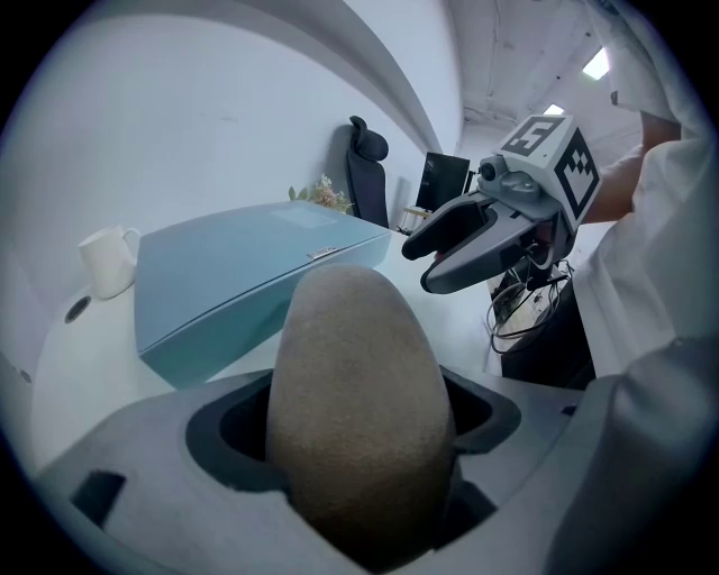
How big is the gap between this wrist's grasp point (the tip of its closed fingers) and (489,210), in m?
0.160

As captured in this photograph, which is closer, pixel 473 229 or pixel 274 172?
pixel 473 229

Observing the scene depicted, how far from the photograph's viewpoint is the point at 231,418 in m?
0.042

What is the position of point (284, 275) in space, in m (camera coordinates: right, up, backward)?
(-0.062, 0.008, -0.132)

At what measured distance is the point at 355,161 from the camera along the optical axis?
24.45 inches

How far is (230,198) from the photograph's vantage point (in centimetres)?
38.8

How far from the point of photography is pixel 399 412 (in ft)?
0.159

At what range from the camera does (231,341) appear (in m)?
0.109

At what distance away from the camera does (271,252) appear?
0.154 metres

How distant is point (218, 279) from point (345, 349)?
11.9 centimetres

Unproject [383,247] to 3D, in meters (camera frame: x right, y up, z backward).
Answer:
(0.040, 0.063, -0.281)

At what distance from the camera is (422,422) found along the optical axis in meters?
0.049

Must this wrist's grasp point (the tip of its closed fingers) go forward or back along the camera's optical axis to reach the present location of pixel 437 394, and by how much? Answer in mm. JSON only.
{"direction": "back", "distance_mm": 50}

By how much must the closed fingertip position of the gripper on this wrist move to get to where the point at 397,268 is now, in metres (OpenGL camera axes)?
(0.059, 0.083, -0.193)

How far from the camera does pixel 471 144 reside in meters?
3.045

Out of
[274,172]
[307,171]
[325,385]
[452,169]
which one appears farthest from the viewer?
[452,169]

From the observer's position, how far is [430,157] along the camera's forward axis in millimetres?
1147

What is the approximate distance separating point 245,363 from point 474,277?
0.195m

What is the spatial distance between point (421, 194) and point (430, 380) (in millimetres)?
1626

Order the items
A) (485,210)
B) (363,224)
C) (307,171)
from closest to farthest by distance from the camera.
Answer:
(485,210) < (363,224) < (307,171)

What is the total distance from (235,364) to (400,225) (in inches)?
76.09

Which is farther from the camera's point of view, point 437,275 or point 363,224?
point 363,224

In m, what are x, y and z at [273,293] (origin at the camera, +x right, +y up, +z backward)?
(-0.070, -0.007, -0.128)

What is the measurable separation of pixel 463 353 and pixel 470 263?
0.382ft

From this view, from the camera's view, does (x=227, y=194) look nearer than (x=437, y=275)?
No

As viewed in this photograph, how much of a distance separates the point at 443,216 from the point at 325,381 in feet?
0.603

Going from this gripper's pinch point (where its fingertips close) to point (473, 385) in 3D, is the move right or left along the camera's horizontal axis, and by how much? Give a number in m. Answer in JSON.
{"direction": "right", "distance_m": 0.044}
